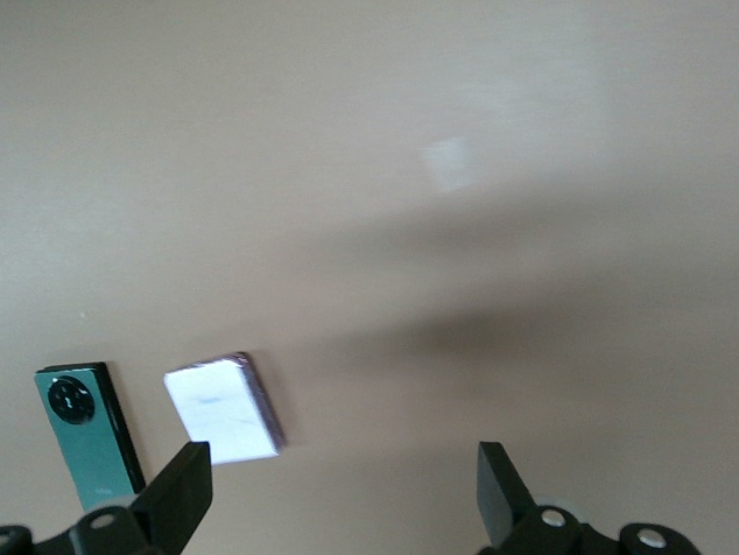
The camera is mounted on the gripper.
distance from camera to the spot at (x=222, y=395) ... 34.8 centimeters.
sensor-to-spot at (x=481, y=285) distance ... 29.4 centimeters.
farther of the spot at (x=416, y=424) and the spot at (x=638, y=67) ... The spot at (x=416, y=424).
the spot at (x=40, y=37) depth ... 32.4 centimeters.
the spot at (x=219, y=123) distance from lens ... 30.8 centimeters.
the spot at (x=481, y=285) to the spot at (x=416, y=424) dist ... 11.7 centimeters.
